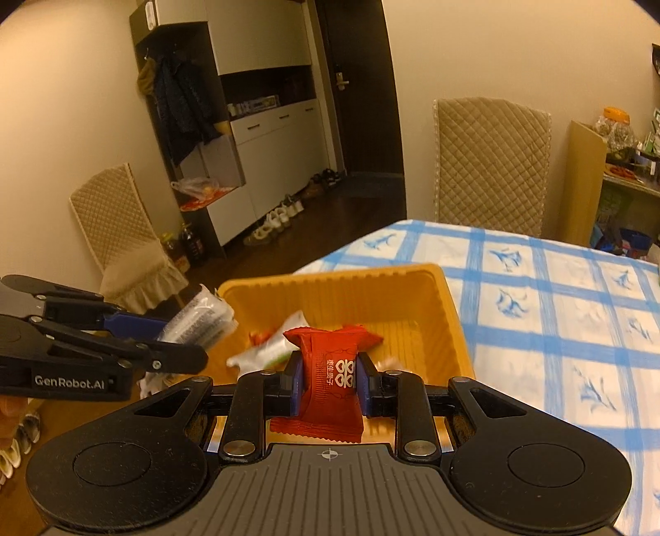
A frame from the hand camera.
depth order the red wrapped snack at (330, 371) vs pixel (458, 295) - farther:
pixel (458, 295)
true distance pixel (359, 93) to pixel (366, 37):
0.60 m
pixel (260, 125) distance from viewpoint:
2.10 m
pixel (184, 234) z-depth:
2.00 m
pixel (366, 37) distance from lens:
2.20 m
